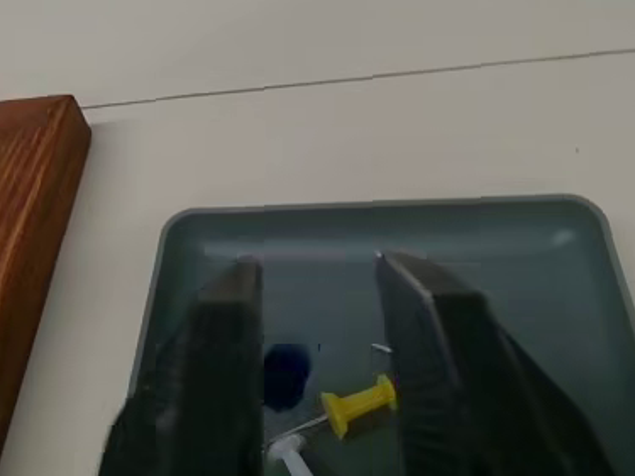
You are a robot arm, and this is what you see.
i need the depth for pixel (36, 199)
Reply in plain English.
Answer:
15.3 centimeters.
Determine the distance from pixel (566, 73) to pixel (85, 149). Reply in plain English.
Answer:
Best guess: 13.6 centimeters.
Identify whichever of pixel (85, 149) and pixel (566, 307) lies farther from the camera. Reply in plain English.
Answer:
Pixel (85, 149) is deeper.
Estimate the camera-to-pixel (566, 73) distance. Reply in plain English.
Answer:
I'd estimate 19.1 centimeters.
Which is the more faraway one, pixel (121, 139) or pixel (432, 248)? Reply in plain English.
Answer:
Probably pixel (121, 139).
